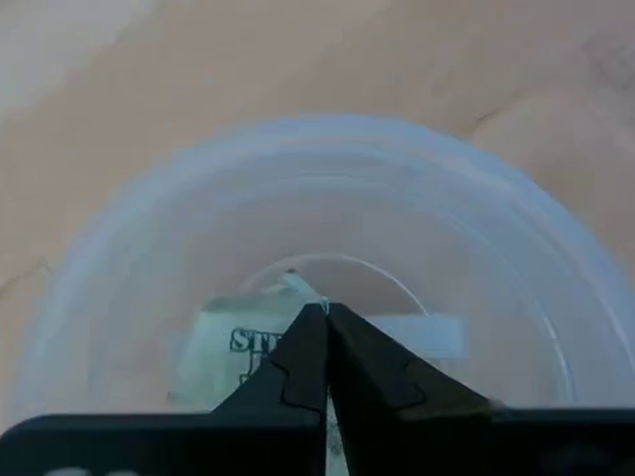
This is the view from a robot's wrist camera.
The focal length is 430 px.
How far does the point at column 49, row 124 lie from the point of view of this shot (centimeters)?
12
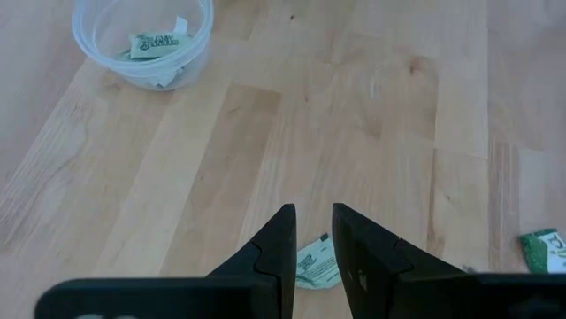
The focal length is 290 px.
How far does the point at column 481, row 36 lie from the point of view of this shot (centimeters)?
29
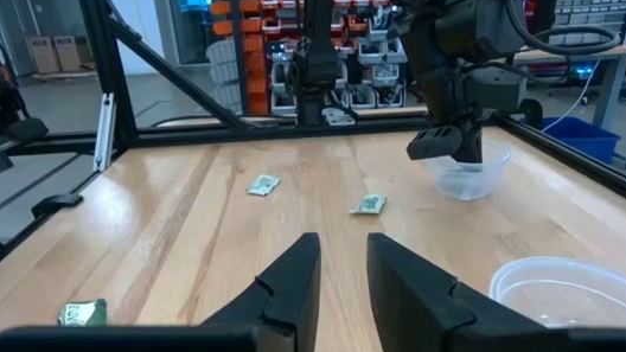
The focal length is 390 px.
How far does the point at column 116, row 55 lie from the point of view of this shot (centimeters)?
67
